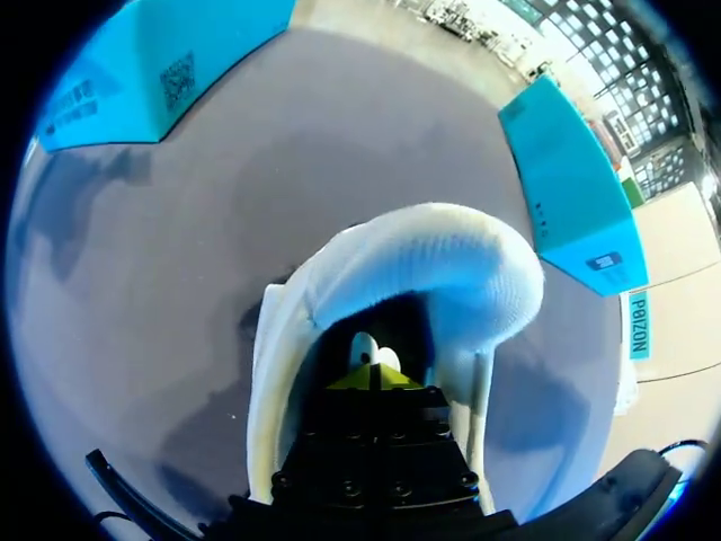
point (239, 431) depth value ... 10.1 centimeters
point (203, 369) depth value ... 10.3 centimeters
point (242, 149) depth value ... 13.9 centimeters
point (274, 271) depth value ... 13.3 centimeters
